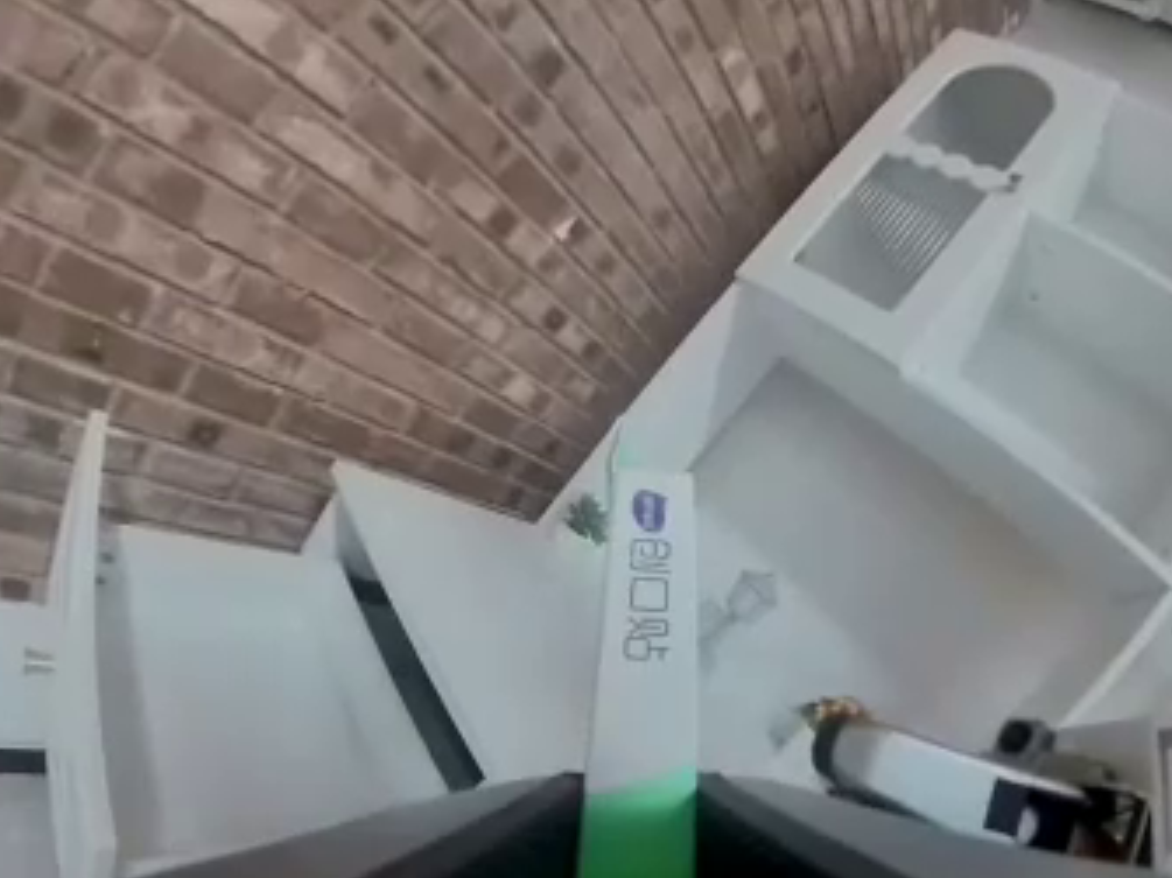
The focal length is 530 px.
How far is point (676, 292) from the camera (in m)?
0.878
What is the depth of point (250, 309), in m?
0.481
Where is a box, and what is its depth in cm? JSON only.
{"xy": [641, 641], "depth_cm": 10.9}
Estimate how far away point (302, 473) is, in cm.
65.3
